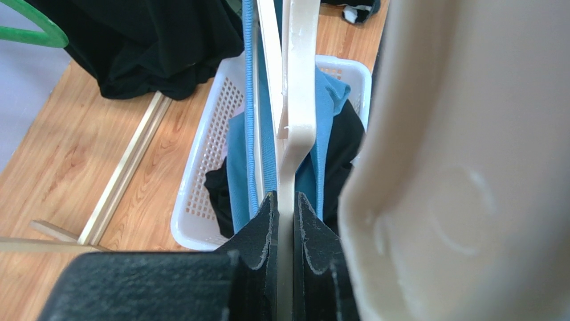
Of pixel x=99, y=217 and pixel x=91, y=118, the more remote from the camera is pixel x=91, y=118.
Pixel x=4, y=166 lies at a distance from pixel x=121, y=38 of about 0.390 m.
Taking depth into account, pixel x=83, y=155 and pixel x=20, y=174 are 0.143 m apart.
The photo places pixel x=121, y=38 at a depth of 0.549 m.
The camera is separated from pixel x=4, y=166 by 0.619 m.
Out of pixel x=20, y=174 and pixel x=194, y=36, the one further from the camera is pixel x=20, y=174.
The camera depth at pixel x=83, y=155 is 0.609 m.
The distance separating pixel x=99, y=217 and pixel x=91, y=118 is roughly 0.247 m.
